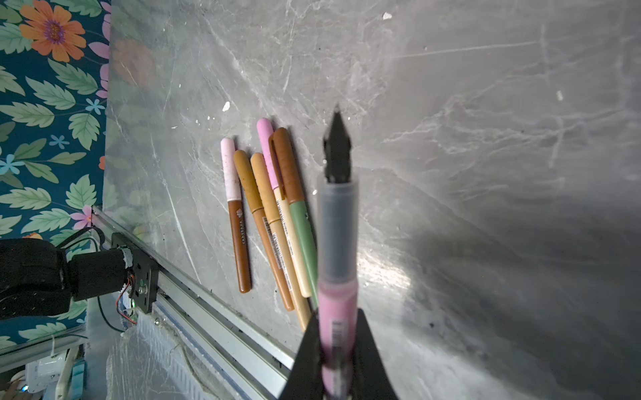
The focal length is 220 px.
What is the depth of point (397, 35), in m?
0.14
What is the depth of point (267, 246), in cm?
18.2
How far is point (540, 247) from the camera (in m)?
0.10
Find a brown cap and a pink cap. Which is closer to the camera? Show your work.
Brown cap: at (290, 178), depth ≈ 16.8 cm
Pink cap: at (228, 147), depth ≈ 21.6 cm
Comparison: 16.8 < 21.6
Closer to the camera: brown cap
